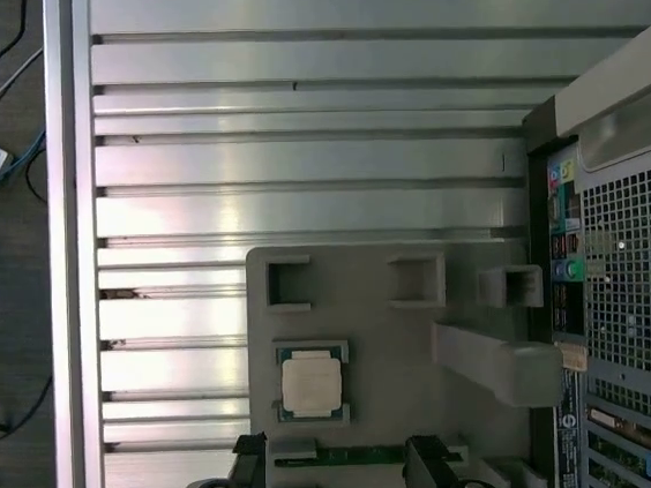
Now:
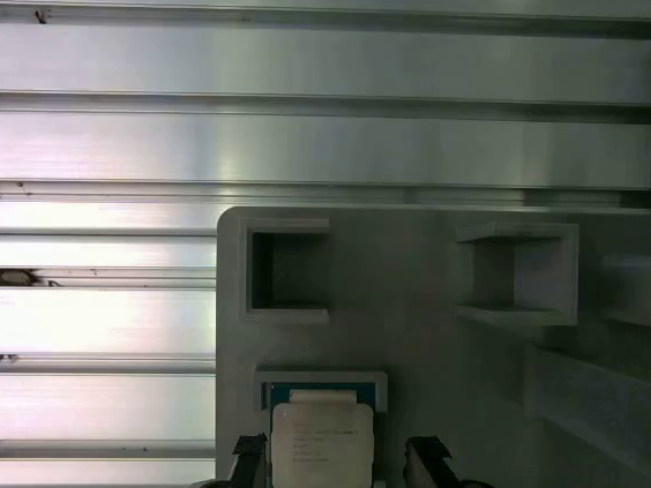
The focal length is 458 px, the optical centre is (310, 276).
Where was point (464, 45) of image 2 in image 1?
[387, 146]
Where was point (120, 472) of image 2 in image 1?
[193, 408]
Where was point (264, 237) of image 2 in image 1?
[274, 265]
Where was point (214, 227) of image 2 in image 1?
[244, 259]
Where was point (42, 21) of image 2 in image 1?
[135, 144]
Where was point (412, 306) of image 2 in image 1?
[362, 301]
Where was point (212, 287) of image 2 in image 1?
[244, 295]
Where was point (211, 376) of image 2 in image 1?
[245, 347]
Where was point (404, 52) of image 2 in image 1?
[352, 151]
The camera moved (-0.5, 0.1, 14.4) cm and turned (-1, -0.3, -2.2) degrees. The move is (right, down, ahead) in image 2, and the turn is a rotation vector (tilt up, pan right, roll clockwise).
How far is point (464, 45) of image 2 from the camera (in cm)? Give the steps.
In image 1: (387, 146)
Lens distortion: small
Corrected for the turn = (387, 146) rotated by (1, 0.3, 2.2) degrees = (395, 140)
Parallax in y = 140 − 45 = 95 px
Pixels from centre = 140 − 276 = -136 px
Depth = (focal length × move down − pixels from centre × move ahead) ÷ parallax = (458 × 0.1 − (-136) × 14.4) ÷ 95 = (45.8 − (-1958.4)) ÷ 95 = 2004.2 ÷ 95 = 21.1 cm
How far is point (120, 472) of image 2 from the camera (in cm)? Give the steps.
In image 1: (193, 408)
Lens distortion: small
Corrected for the turn = (193, 408) rotated by (1, 0.3, 2.2) degrees = (191, 395)
Parallax in y = 395 − 472 = -77 px
Pixels from centre = 395 − 276 = 119 px
Depth = (focal length × move down − pixels from centre × move ahead) ÷ parallax = (458 × 0.1 − 119 × 14.4) ÷ (-77) = (45.8 − 1713.6) ÷ (-77) = -1667.8 ÷ (-77) = 21.7 cm
